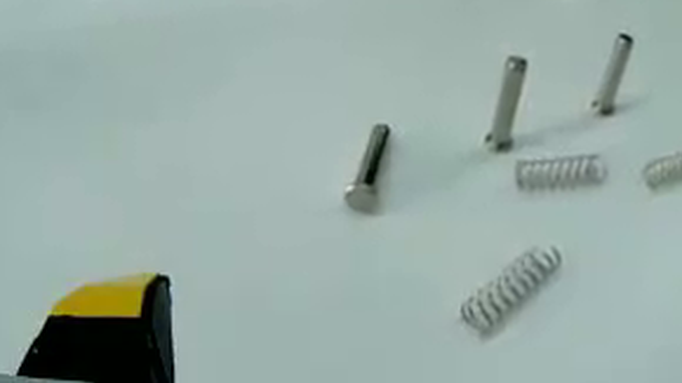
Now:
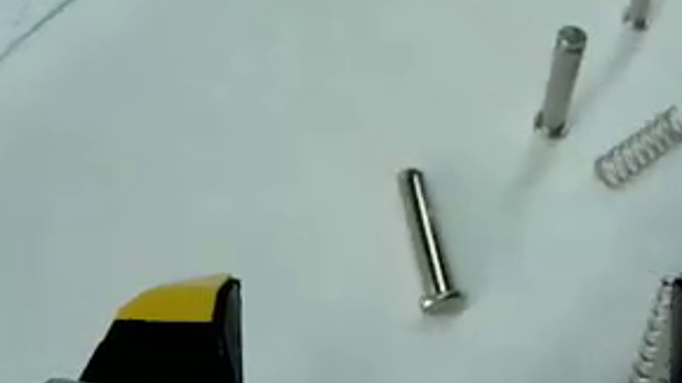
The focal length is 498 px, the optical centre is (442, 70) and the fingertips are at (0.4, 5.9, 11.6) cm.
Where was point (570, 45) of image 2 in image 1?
[514, 66]
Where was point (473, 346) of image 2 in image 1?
[373, 237]
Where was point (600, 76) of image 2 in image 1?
[553, 130]
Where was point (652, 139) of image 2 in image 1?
[570, 168]
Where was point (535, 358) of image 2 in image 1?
[409, 260]
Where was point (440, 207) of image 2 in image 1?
[391, 151]
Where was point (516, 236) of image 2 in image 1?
[438, 193]
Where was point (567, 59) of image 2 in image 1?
[512, 78]
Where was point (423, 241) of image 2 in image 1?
[370, 163]
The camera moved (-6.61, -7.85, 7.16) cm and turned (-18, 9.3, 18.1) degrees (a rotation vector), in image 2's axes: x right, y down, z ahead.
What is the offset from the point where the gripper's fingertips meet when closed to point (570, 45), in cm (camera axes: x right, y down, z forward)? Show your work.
In image 1: (514, 66)
Lens distortion: small
With the camera's turn undone = (514, 66) rotated by (18, -9.3, -18.1) degrees = (405, -104)
Parallax in x = 405 - 570 = -165 px
Pixels from centre = 405 - 442 = -37 px
Depth = (focal length × move right - pixels from centre × move ahead) / parallax = (498 × (-6.61) - (-37) × 7.16) / (-165) = (-3291.78 - (-264.92)) / (-165) = -3026.86 / (-165) = 18.3 cm
Right of the camera = (x - centre x) × depth / focal length = (570 - 442) × 18.3 / 498 = 4.7 cm
Down from the camera = (y - centre y) × depth / focal length = (45 - 70) × 18.3 / 498 = -0.9 cm
From the fingertips = (right, down, depth) - fingertips = (4.7, -0.9, 18.3) - (0.4, 5.9, 11.6) = (4.3, -6.8, 6.7) cm
Would the fingertips close on that exact spot? no
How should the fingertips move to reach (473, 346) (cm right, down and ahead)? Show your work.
In image 1: (373, 237)
Lens distortion: too large to triangulate
Depth by eye ≈ 15.9 cm
Right of the camera ≈ 1.1 cm
Down from the camera ≈ 9.9 cm
From the fingertips = (right, down, depth) - fingertips = (1.1, 9.9, 15.9) - (0.4, 5.9, 11.6) = (0.7, 4.0, 4.3) cm
Would the fingertips close on that exact spot? no
